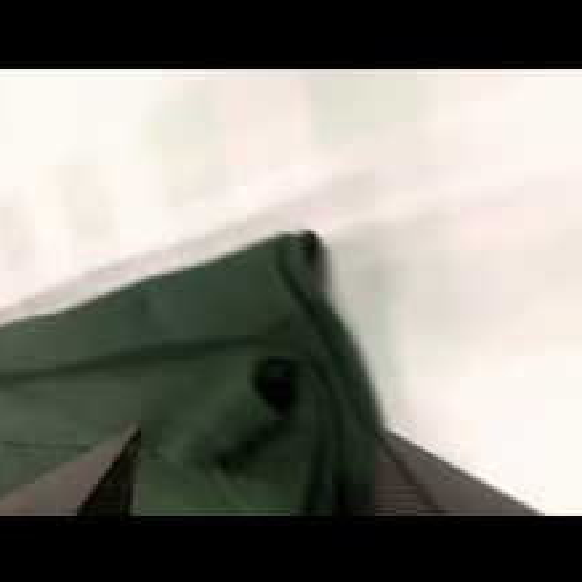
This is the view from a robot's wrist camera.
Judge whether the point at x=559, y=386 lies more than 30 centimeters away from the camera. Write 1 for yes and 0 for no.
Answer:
0
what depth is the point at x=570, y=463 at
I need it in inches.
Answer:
It's roughly 7.0 inches from the lens.
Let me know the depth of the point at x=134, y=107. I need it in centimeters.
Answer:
Approximately 24.8 centimeters.
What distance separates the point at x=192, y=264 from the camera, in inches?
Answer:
I'd say 10.0 inches.
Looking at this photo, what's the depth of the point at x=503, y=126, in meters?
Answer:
I'd say 0.161 meters.
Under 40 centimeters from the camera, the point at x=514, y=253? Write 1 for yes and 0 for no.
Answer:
1
